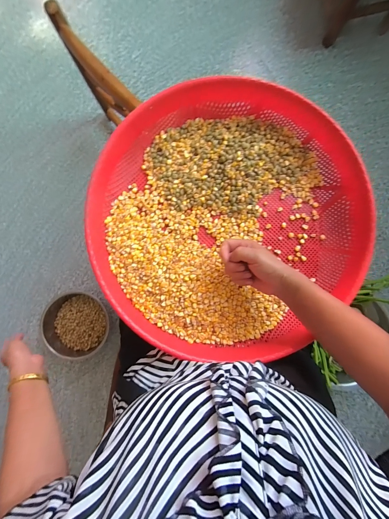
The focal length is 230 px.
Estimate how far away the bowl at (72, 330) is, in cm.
81.1
